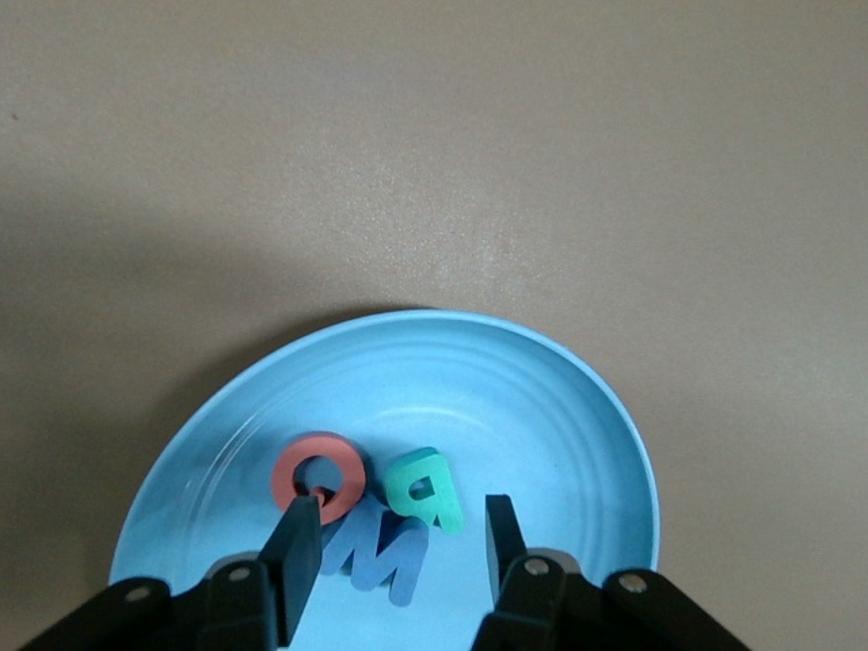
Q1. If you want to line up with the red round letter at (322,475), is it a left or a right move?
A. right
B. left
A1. B

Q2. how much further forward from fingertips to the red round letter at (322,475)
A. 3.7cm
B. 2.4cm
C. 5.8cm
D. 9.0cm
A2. B

